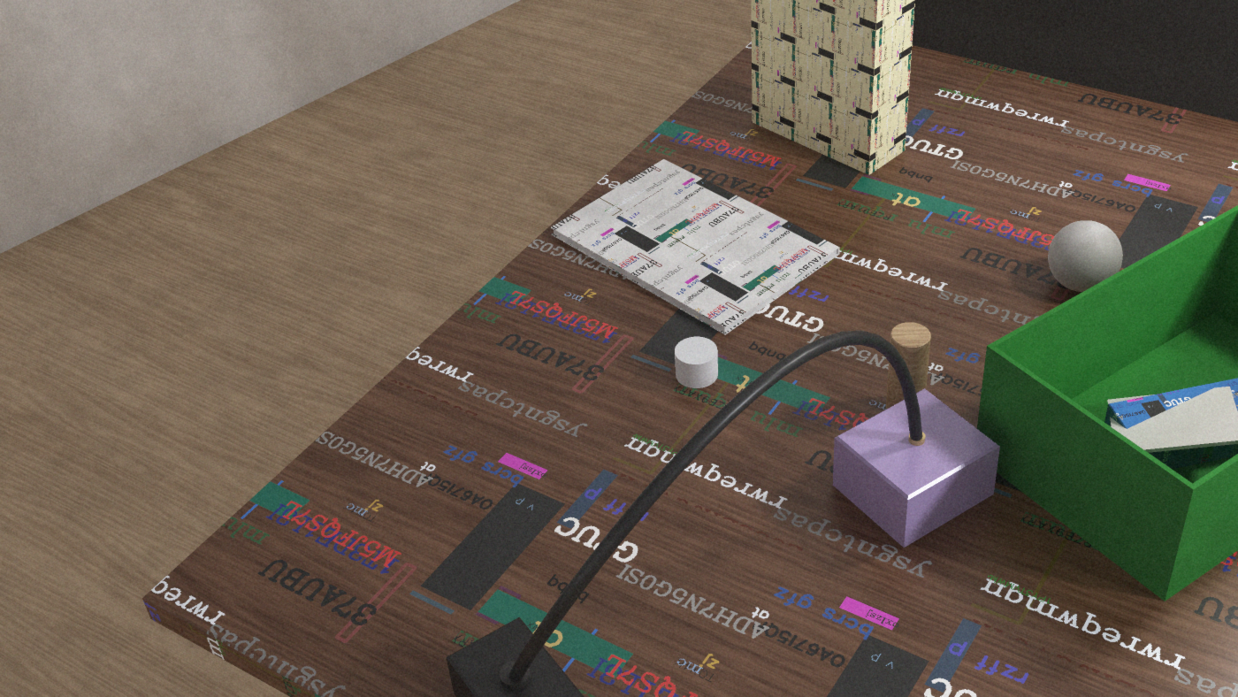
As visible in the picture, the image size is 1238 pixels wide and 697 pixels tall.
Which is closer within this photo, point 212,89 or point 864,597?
point 864,597

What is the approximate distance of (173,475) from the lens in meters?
2.610

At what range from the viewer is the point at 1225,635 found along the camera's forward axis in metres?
1.104

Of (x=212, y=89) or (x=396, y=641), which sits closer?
(x=396, y=641)

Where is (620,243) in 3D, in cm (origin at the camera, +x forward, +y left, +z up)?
(150.7, -0.1, 10.5)

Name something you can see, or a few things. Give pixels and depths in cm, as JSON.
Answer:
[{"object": "ball", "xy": [1084, 255], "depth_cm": 137.1}, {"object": "book", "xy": [695, 244], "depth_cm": 149.7}]

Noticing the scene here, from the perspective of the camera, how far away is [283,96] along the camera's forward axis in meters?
3.487

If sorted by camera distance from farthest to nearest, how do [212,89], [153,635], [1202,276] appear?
[212,89]
[153,635]
[1202,276]

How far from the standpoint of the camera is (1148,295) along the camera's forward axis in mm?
1286

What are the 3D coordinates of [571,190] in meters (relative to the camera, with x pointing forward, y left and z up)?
(3.196, 0.100, 0.335)

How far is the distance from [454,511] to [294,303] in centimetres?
179.3

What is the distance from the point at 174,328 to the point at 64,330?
22.1cm

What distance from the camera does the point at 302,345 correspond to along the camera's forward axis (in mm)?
2859

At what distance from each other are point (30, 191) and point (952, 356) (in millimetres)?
2376

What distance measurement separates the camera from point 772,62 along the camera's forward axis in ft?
5.269

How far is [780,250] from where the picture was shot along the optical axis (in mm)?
1480

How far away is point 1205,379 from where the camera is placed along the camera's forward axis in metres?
1.310

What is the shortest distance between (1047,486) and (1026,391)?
84 millimetres
